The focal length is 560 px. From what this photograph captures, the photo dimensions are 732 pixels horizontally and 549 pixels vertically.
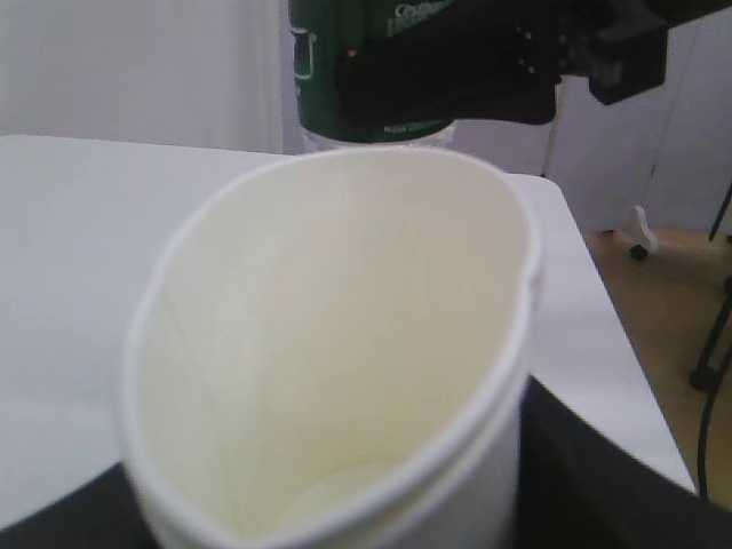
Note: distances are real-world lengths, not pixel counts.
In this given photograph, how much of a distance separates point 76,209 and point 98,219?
26mm

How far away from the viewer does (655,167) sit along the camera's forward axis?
1720 millimetres

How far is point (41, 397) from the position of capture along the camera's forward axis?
0.273 metres

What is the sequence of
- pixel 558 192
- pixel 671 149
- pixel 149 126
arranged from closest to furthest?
pixel 558 192 → pixel 149 126 → pixel 671 149

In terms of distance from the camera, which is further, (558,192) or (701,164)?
(701,164)

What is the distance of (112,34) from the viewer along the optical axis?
0.762m

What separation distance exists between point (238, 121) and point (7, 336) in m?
0.946

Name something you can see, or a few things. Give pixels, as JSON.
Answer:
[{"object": "paper cup", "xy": [333, 344]}]

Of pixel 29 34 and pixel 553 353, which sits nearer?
pixel 553 353

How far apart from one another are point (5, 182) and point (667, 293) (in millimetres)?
1641

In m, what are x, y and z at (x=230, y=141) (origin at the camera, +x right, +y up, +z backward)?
(-0.282, 0.239, -1.174)

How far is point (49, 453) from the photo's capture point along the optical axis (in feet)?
0.801

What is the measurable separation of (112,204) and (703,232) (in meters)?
1.937

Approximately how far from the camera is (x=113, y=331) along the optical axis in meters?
0.320

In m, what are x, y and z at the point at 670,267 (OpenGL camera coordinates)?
(0.937, -0.034, -1.746)

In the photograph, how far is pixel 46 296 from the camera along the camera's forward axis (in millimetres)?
343

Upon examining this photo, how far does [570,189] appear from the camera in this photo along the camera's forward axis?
171.4 centimetres

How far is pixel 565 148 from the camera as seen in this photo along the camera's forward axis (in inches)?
64.54
